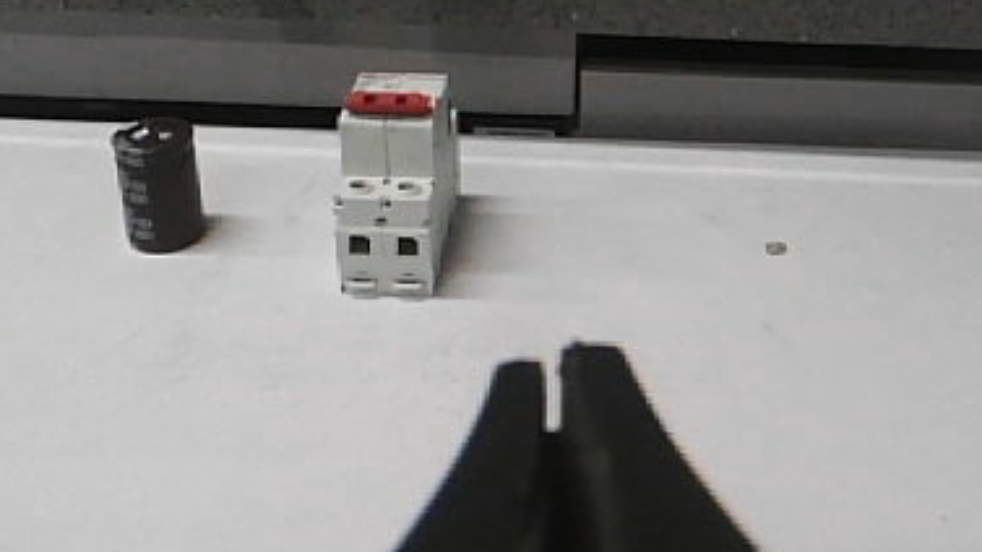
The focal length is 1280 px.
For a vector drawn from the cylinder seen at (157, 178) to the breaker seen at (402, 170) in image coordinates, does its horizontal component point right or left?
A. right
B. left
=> A.
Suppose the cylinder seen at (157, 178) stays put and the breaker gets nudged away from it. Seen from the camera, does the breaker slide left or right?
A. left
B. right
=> B.
